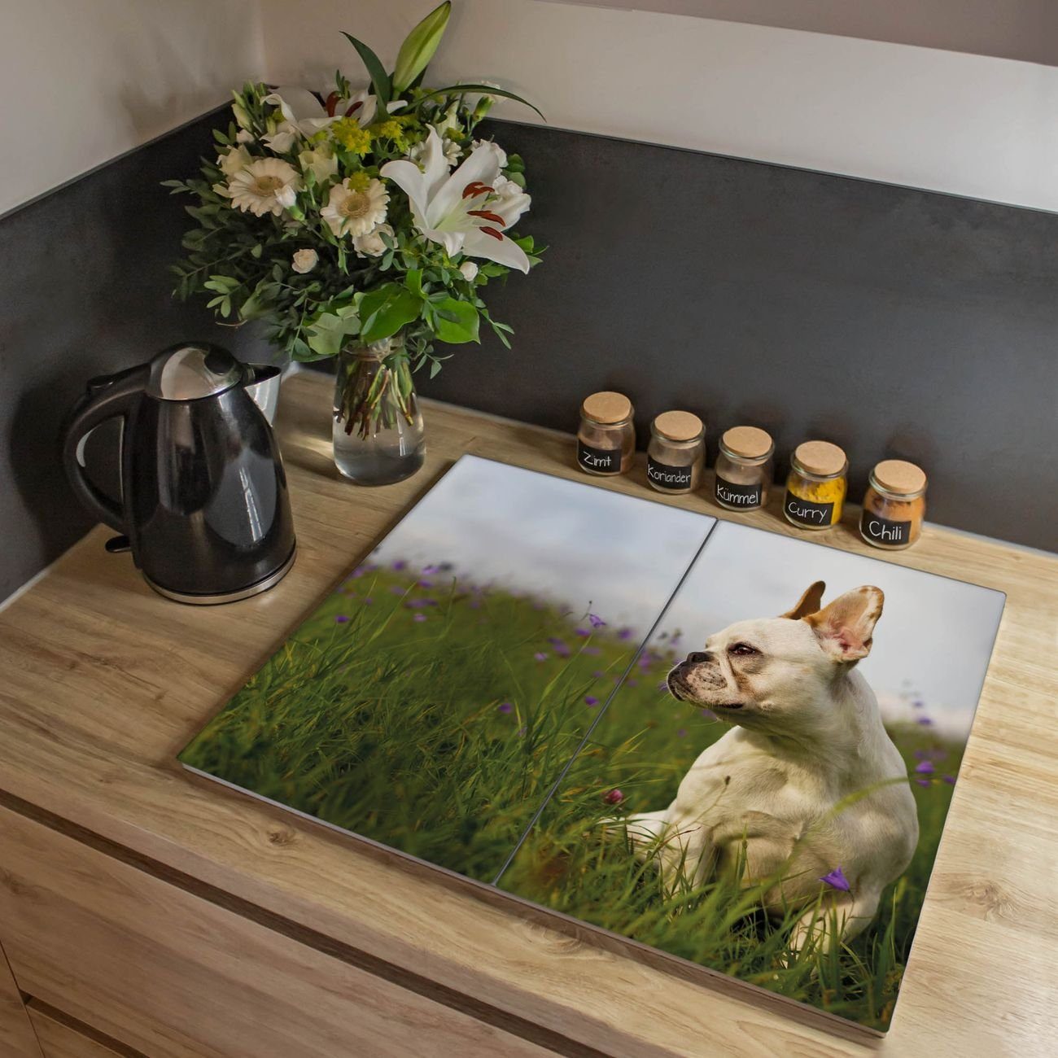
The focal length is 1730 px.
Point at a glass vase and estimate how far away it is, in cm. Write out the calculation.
Location: (377, 415)
Endpoints: (373, 343), (381, 483)
Size in the image = sqrt((381 - 373)**2 + (483 - 343)**2) = 140 px
Physical size ~ 14.1 cm
Distance = focal length * physical size / size in the image = 1730 * 14.1 / 140 = 174.2 cm
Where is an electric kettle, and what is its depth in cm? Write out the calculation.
Location: (190, 474)
Endpoints: (145, 364), (240, 596)
Size in the image = sqrt((240 - 145)**2 + (596 - 364)**2) = 251 px
Physical size ~ 22.5 cm
Distance = focal length * physical size / size in the image = 1730 * 22.5 / 251 = 155.1 cm
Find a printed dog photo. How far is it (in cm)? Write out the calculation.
Location: (637, 723)
Endpoints: (281, 653), (955, 786)
Size in the image = sqrt((955 - 281)**2 + (786 - 653)**2) = 687 px
Physical size ~ 59.7 cm
Distance = focal length * physical size / size in the image = 1730 * 59.7 / 687 = 150.3 cm
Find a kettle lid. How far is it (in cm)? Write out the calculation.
Location: (193, 371)
Endpoints: (147, 379), (242, 365)
Size in the image = sqrt((242 - 147)**2 + (379 - 365)**2) = 96 px
Physical size ~ 8.3 cm
Distance = focal length * physical size / size in the image = 1730 * 8.3 / 96 = 149.6 cm
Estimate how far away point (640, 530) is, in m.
1.708
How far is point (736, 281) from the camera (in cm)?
169.4
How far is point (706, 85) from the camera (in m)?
1.607
